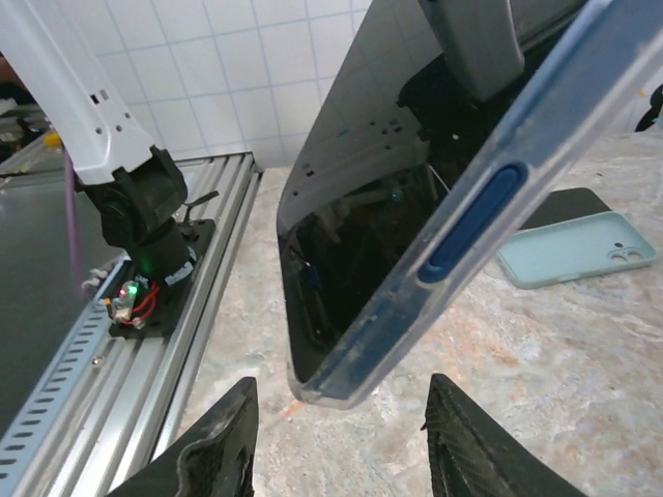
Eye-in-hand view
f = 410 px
Judging from the image, the phone case @ column 599, row 243 is about 0.158 meters long.
In camera coordinates, the phone case @ column 599, row 243 has a depth of 0.432 meters.
